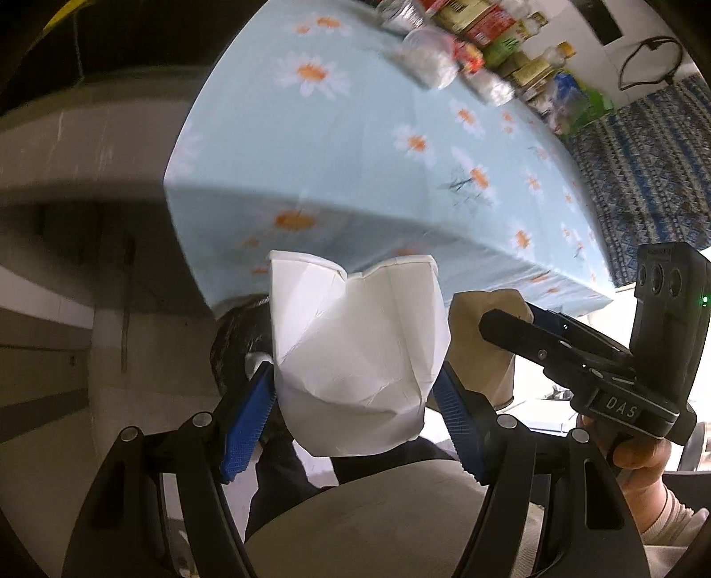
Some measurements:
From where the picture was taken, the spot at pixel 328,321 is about four inches away.
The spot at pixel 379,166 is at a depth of seven inches.
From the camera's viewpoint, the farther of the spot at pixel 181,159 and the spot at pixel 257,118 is the spot at pixel 257,118.
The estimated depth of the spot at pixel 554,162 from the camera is sixteen inches.
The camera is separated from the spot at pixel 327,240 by eight inches.
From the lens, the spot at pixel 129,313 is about twenty-eight inches away.
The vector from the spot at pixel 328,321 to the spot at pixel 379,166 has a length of five inches.
